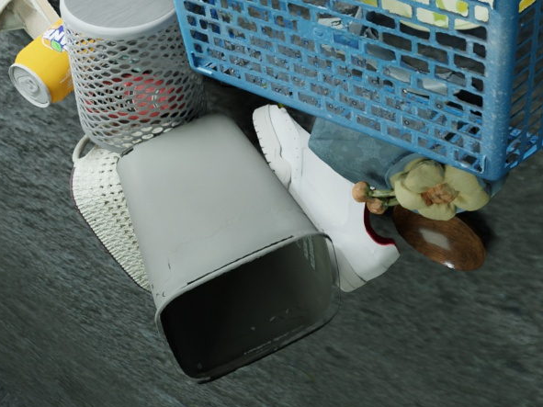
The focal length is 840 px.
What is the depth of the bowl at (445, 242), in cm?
95.4
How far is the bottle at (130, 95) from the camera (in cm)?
114.0
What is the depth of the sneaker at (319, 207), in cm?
98.3
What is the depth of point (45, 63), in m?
1.043
